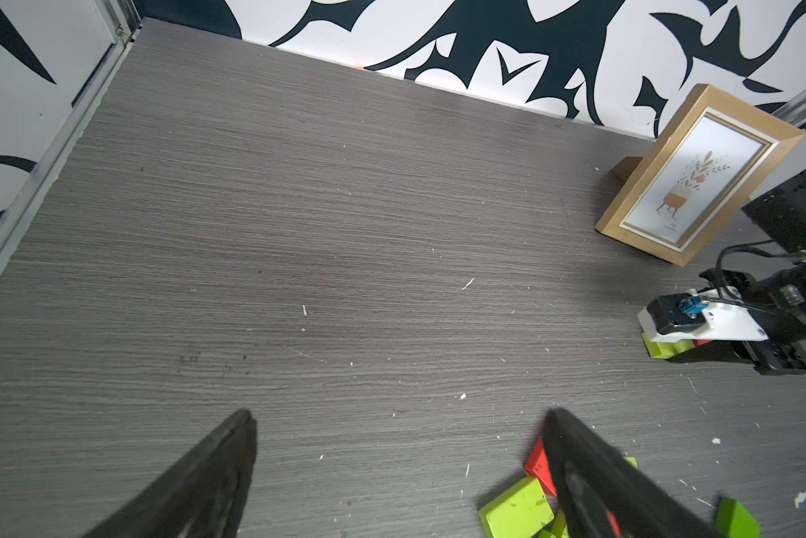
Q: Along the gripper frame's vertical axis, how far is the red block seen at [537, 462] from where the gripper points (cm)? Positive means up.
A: -19.3
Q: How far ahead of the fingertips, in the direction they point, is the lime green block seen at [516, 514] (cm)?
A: 7.2
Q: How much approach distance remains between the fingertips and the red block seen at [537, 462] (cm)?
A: 10.4
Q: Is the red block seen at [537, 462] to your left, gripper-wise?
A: no
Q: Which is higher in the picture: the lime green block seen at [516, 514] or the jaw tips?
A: the jaw tips
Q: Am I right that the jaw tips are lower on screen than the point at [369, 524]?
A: no
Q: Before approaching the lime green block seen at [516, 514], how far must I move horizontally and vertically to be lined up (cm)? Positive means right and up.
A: [10.3, -20.6]
